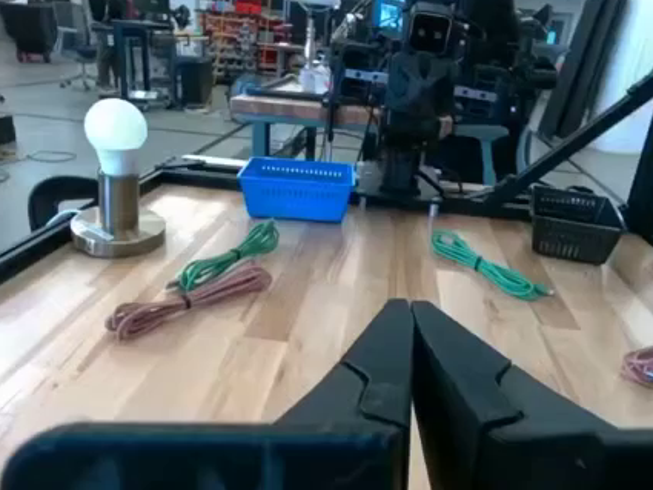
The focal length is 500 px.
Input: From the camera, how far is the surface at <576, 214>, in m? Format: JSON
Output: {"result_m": 0.707}
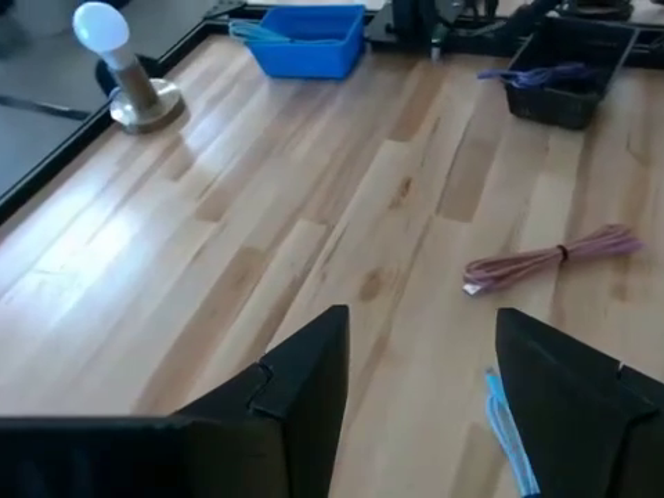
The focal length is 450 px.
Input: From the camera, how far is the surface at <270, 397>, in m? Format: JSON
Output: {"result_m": 0.064}
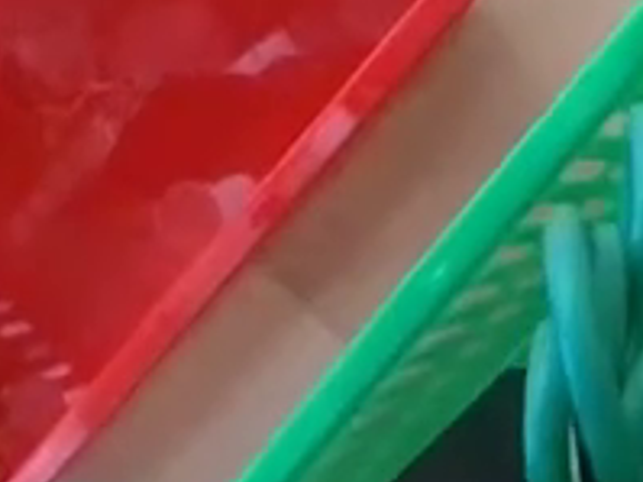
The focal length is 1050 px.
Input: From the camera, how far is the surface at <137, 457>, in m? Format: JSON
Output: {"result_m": 0.213}
